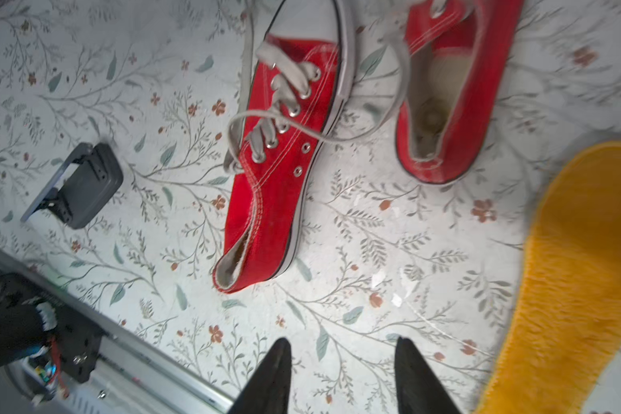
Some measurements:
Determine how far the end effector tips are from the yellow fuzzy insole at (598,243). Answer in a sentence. Distance is 198 mm.
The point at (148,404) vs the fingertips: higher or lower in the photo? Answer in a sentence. The point at (148,404) is lower in the photo.
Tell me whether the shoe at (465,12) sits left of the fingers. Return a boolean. False
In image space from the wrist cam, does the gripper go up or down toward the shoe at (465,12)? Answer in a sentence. Move up in the image.
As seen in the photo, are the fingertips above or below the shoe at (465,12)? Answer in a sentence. The fingertips appear below the shoe at (465,12) in the photo.
